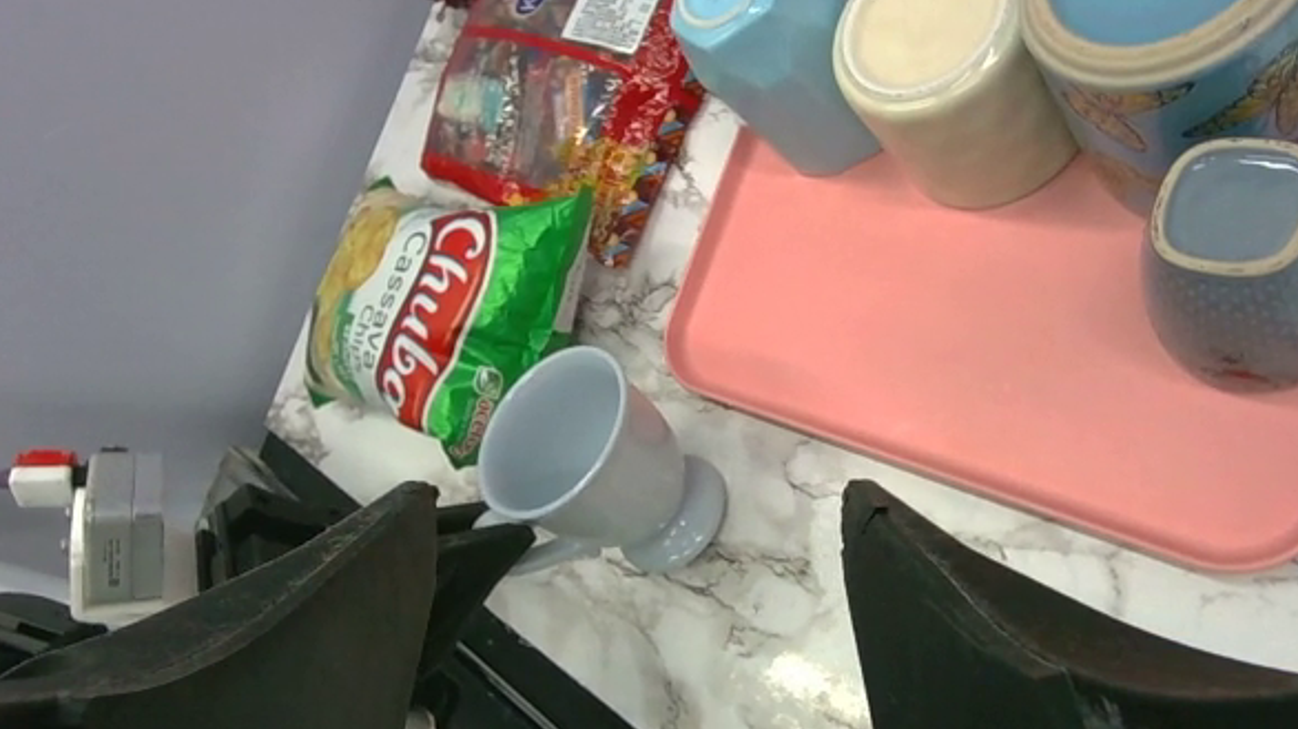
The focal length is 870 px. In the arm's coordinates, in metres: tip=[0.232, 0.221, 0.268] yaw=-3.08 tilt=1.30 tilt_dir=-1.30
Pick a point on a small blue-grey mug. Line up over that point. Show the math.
Small blue-grey mug: pixel (1259, 251)
Spot straight below the gripper: (1047, 618)
Gap right in the picture ≈ 0.098 m
Gap up in the picture ≈ 0.087 m
Picture right, in the arm's axes = (cos(yaw), sin(yaw)) = (cos(-3.08), sin(-3.08)) = (-0.998, -0.062)
Picture up, in the arm's axes = (-sin(yaw), cos(yaw)) = (0.062, -0.998)
Move = gap right * picture right + gap up * picture up = 0.098 * (-0.998, -0.062) + 0.087 * (0.062, -0.998) = (-0.092, -0.093) m
Target = tip + move = (0.232, 0.221) + (-0.092, -0.093) = (0.140, 0.128) m
Length of the move = sqrt((-0.092)^2 + (-0.093)^2) = 0.131 m
Lined up to begin with (within 0.02 m)? 0.131 >= 0.02, so no
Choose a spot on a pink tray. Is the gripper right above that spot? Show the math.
Pink tray: pixel (980, 351)
Spot straight below the gripper: (1047, 618)
Gap right in the picture ≈ -0.009 m
Gap up in the picture ≈ 0.114 m
Picture right, in the arm's axes = (cos(yaw), sin(yaw)) = (cos(-3.08), sin(-3.08)) = (-0.998, -0.062)
Picture up, in the arm's axes = (-sin(yaw), cos(yaw)) = (0.062, -0.998)
Move = gap right * picture right + gap up * picture up = -0.009 * (-0.998, -0.062) + 0.114 * (0.062, -0.998) = (0.016, -0.113) m
Target = tip + move = (0.232, 0.221) + (0.016, -0.113) = (0.248, 0.108) m
Length of the move = sqrt(0.016^2 + (-0.113)^2) = 0.114 m
Lined up (within 0.02 m)? 0.114 >= 0.02, so no
